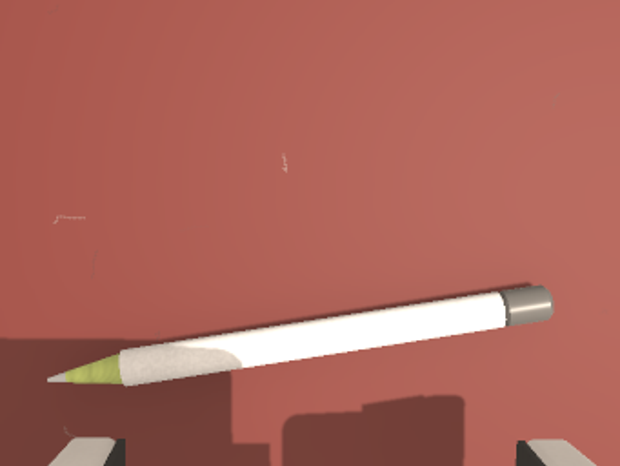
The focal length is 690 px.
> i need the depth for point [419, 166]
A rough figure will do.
14cm
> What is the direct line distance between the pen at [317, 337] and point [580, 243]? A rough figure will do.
6cm
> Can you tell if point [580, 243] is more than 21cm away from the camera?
Nope
